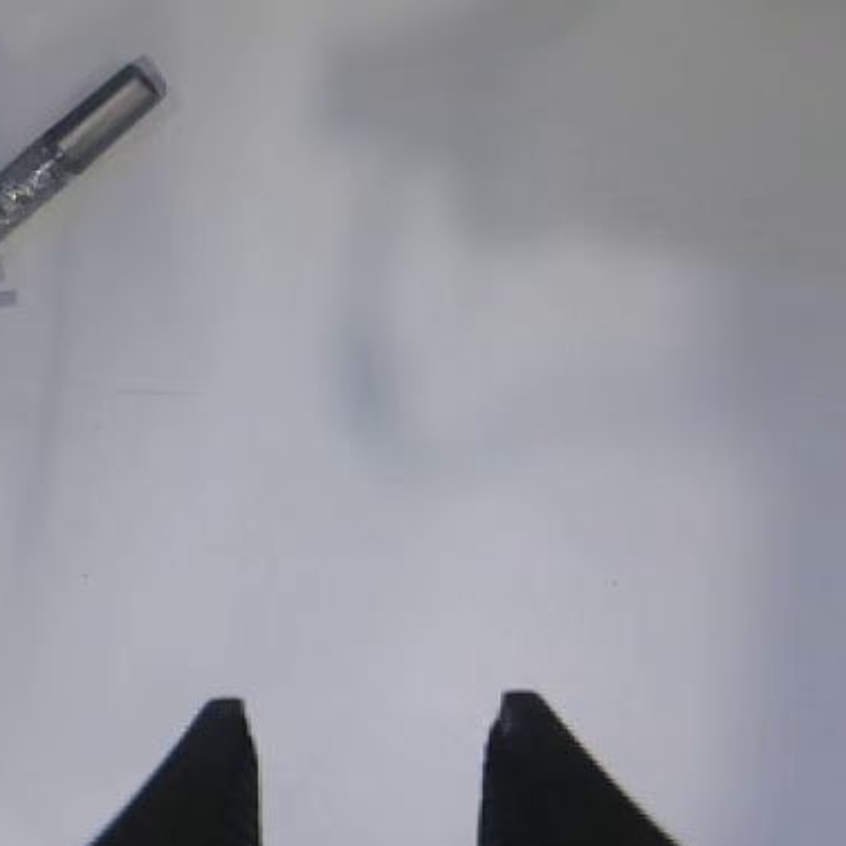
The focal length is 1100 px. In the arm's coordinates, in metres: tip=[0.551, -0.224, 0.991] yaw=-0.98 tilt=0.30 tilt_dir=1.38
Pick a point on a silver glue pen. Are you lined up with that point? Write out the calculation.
Silver glue pen: at (126, 99)
Where the gripper would land: (494, 440)
Offset right in the image ≈ -0.104 m
Offset up in the image ≈ 0.091 m
Image right, in the arm's axes = (cos(yaw), sin(yaw)) = (cos(-0.98), sin(-0.98)) = (0.557, -0.830)
Image up, in the arm's axes = (-sin(yaw), cos(yaw)) = (0.830, 0.557)
Move = offset right × image right + offset up × image up = -0.104 × (0.557, -0.830) + 0.091 × (0.830, 0.557) = (0.018, 0.137) m
Goal = tip + move = (0.551, -0.224) + (0.018, 0.137) = (0.569, -0.087) m
Length of the move = √(0.018² + 0.137²) = 0.138 m
Lined up (within 0.02 m)? 0.138 ≥ 0.02, so no
